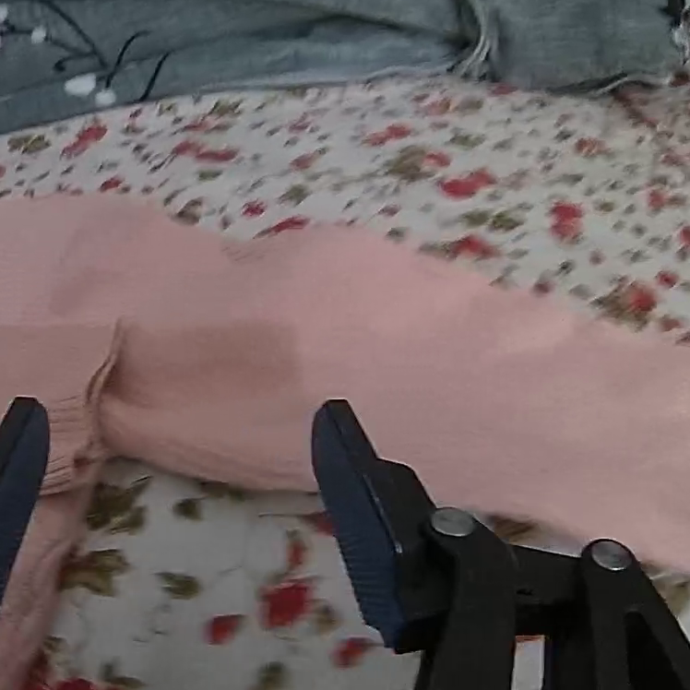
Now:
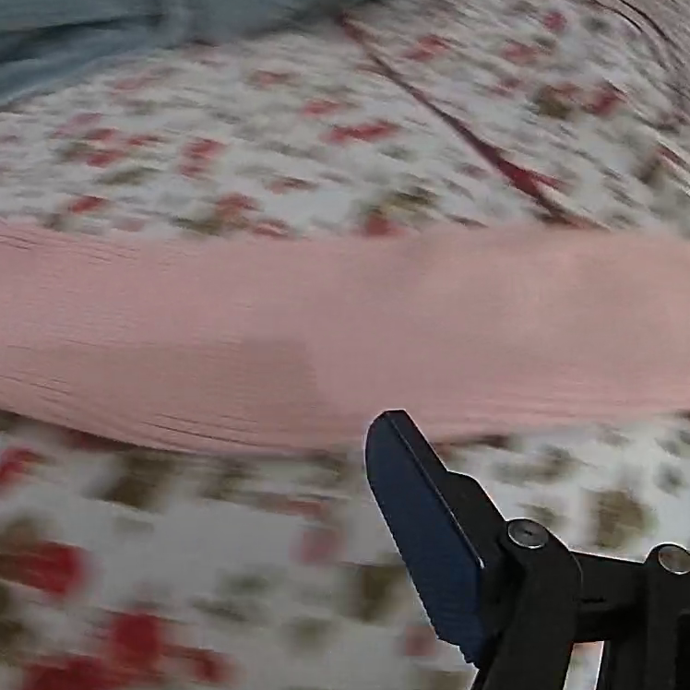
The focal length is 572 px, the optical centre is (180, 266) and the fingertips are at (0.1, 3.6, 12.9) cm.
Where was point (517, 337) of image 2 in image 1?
out of view
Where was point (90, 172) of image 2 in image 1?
[443, 202]
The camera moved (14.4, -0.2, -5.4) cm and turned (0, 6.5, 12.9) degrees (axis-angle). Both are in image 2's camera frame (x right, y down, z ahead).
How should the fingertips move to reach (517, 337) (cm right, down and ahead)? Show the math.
Same point in image 1: out of view, so can't triangulate
Estimated depth ~ 15.1 cm
Right of the camera ~ 10.3 cm
Down from the camera ~ 2.2 cm
From the fingertips = (right, down, depth) - fingertips = (10.3, 2.2, 15.1) - (0.1, 3.6, 12.9) = (10.2, -1.4, 2.2) cm
Between the fingers? no
